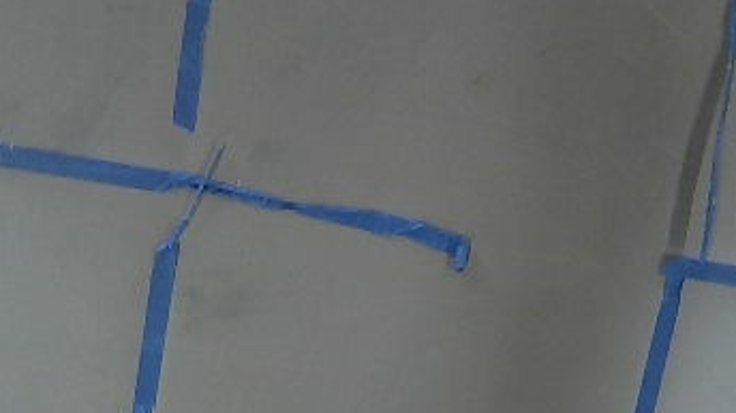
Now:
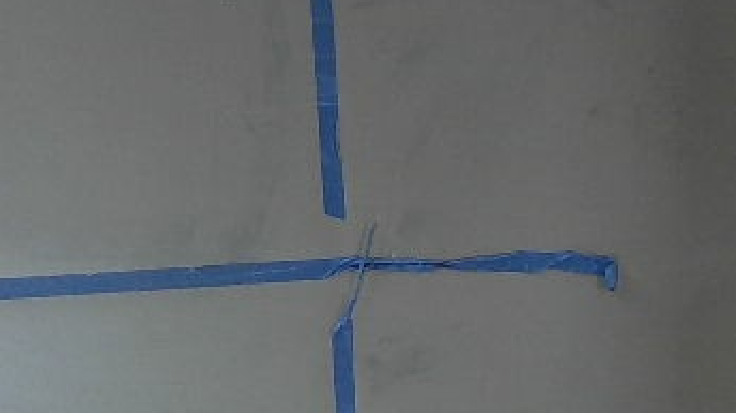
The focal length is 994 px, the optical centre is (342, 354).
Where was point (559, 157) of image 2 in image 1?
[432, 119]
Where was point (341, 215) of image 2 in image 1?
[190, 126]
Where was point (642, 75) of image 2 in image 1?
[533, 55]
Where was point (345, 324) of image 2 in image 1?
[171, 246]
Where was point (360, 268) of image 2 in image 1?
[199, 189]
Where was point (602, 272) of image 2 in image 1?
[452, 251]
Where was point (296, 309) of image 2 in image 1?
[120, 217]
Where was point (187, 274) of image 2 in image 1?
[4, 152]
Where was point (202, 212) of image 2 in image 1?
[35, 86]
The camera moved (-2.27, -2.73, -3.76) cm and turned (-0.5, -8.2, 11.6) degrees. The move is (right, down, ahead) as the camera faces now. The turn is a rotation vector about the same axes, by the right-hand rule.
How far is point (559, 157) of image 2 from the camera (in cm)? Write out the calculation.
Match in image 1: (432, 119)
Lens distortion: small
Corrected for the turn = (432, 119) rotated by (0.5, 8.2, -11.6) degrees = (526, 77)
Shift in y = 77 - 157 = -80 px
Pixels from centre = 77 - 354 = -277 px
Depth = (focal length · move down - pixels from centre · move ahead) / shift = (994 · (-2.73) - (-277) · (-3.76)) / (-80) = (-2713.62 - 1041.52) / (-80) = -3755.14 / (-80) = 46.9 cm
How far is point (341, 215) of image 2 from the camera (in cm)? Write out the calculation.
Match in image 1: (190, 126)
Lens distortion: small
Corrected for the turn = (190, 126) rotated by (0.5, 8.2, -11.6) degrees = (289, 141)
Shift in y = 141 - 215 = -74 px
Pixels from centre = 141 - 354 = -213 px
Depth = (focal length · move down - pixels from centre · move ahead) / shift = (994 · (-2.73) - (-213) · (-3.76)) / (-74) = (-2713.62 - 800.88) / (-74) = -3514.5 / (-74) = 47.5 cm
